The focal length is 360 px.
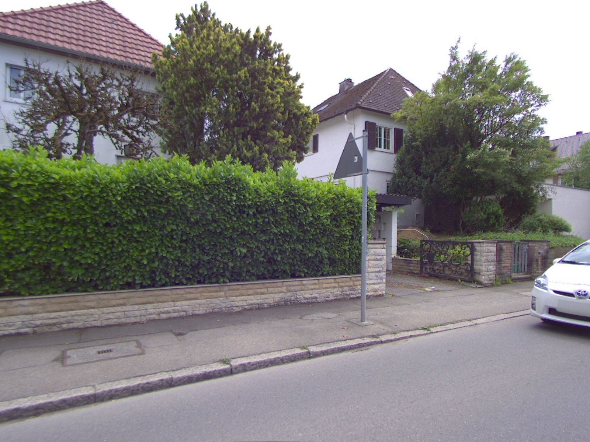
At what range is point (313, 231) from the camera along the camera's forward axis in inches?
270

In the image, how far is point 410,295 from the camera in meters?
7.98

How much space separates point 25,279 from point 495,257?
35.3 ft

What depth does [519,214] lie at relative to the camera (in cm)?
1685

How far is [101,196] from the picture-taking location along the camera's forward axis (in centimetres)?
465

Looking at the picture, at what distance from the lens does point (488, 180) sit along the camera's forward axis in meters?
18.1

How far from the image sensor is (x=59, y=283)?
15.8 ft

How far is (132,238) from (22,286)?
1486mm

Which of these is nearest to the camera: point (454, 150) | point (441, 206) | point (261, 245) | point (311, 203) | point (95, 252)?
point (95, 252)

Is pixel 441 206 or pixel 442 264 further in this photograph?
pixel 441 206

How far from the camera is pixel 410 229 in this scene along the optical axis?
16929 millimetres

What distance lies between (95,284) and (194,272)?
4.69 ft

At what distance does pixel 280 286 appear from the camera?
6519 millimetres

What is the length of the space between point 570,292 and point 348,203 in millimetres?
3711

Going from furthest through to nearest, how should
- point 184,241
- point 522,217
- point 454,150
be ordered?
point 454,150, point 522,217, point 184,241

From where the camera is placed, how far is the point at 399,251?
13.3 metres

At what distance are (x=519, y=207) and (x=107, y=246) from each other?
16.8 metres

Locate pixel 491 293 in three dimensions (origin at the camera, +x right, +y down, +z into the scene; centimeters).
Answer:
(455, 161, 868)

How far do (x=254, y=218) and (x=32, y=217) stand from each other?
3.08 m

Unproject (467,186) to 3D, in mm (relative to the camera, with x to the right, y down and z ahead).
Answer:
(6972, -1347, 15141)

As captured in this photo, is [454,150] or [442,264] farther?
[454,150]

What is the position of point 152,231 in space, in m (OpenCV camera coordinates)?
(-2.07, 0.14, 5.15)

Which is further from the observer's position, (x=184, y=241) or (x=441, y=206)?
(x=441, y=206)
